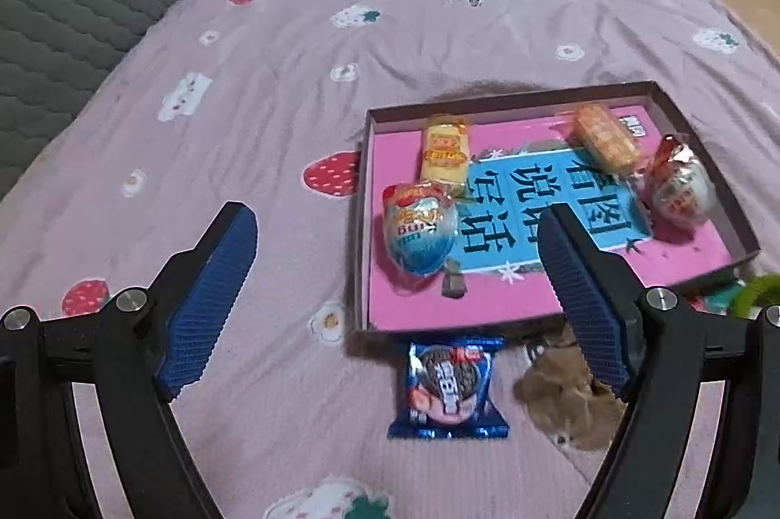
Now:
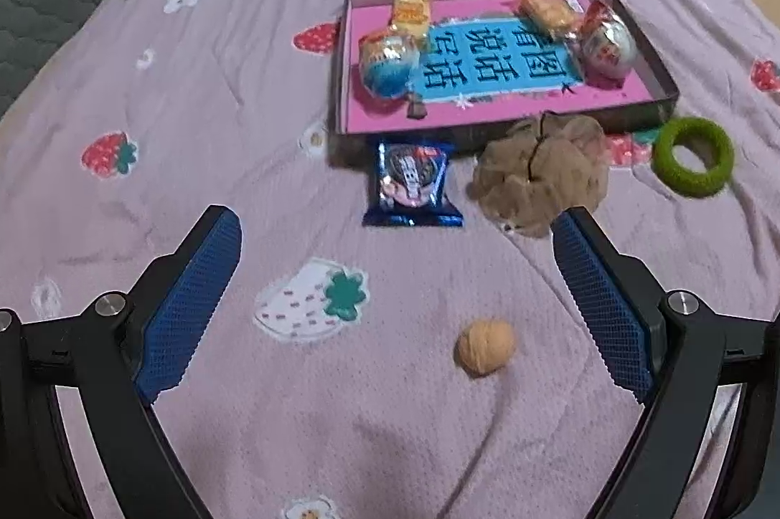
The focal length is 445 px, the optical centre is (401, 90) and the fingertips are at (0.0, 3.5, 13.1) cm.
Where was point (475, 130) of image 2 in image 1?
[527, 324]
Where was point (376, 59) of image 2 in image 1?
[406, 230]
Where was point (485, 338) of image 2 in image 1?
out of view
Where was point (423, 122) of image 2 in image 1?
[462, 308]
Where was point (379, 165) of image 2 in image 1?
[410, 371]
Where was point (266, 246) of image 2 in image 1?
[274, 460]
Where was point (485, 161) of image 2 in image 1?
[539, 366]
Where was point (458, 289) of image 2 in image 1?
[500, 514]
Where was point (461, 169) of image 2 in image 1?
[507, 362]
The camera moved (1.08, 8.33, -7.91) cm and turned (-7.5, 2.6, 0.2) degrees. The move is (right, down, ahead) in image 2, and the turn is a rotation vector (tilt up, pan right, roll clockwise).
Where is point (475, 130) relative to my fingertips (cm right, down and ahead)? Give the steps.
Match in image 1: (527, 324)
Lens distortion: too large to triangulate
Depth by eye ≈ 34.7 cm
Right of the camera = (x - centre x) * depth / focal length = (475 - 401) * 34.7 / 445 = 5.8 cm
Down from the camera = (y - centre y) * depth / focal length = (130 - 90) * 34.7 / 445 = 3.1 cm
From the fingertips = (right, down, depth) - fingertips = (5.8, 3.1, 34.7) - (0.0, 3.5, 13.1) = (5.8, -0.4, 21.6) cm
If I closed now, would that point be between the fingertips? no
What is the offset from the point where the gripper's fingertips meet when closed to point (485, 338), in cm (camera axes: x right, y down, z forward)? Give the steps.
Match in image 1: out of view, so can't triangulate
Depth by eye ≈ 22.4 cm
Right of the camera ≈ 4.8 cm
Down from the camera ≈ 14.3 cm
From the fingertips = (right, down, depth) - fingertips = (4.8, 14.3, 22.4) - (0.0, 3.5, 13.1) = (4.8, 10.8, 9.3) cm
If I closed now, would that point be between the fingertips? no
